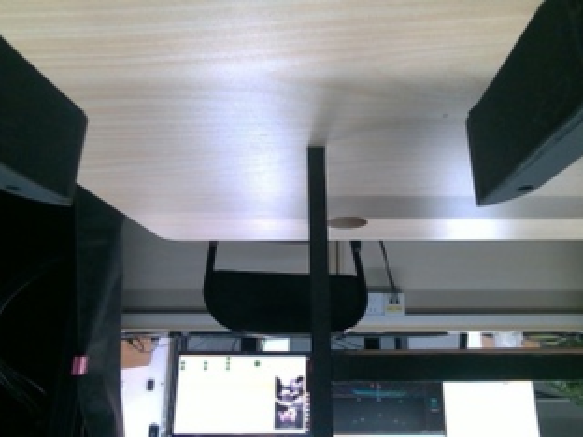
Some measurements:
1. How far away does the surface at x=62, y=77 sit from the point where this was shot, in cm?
Approximately 21.7 centimeters
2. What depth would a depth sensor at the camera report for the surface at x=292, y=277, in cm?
Approximately 105.4 centimeters
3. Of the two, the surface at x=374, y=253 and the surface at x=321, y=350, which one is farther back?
The surface at x=374, y=253
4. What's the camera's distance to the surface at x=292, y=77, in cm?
Approximately 21.0 centimeters
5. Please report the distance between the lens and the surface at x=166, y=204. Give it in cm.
Approximately 42.6 centimeters
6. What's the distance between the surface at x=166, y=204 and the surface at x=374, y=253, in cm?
Approximately 116.5 centimeters
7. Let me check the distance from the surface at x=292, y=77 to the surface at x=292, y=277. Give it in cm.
Approximately 87.5 centimeters
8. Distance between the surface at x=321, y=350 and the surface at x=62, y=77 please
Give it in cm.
Approximately 20.9 centimeters
